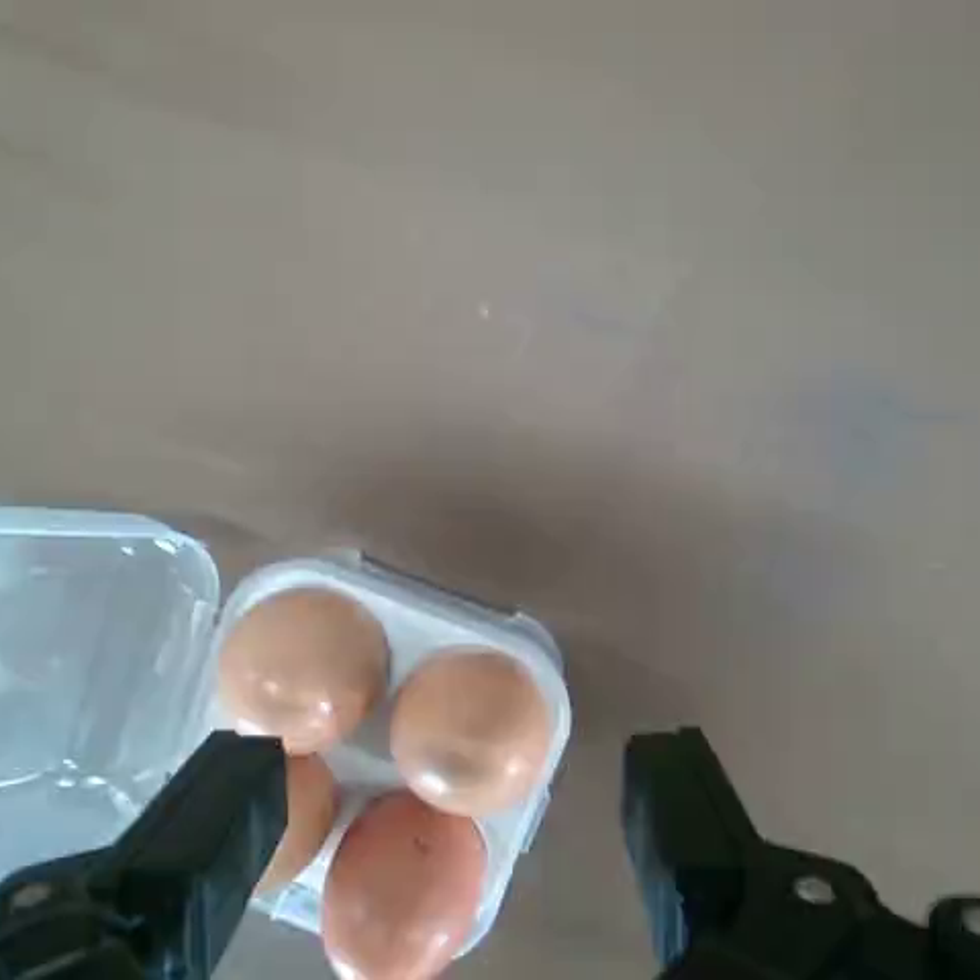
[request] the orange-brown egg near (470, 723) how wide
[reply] Roughly 4.3 cm
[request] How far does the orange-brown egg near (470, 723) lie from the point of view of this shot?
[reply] Roughly 20.5 cm
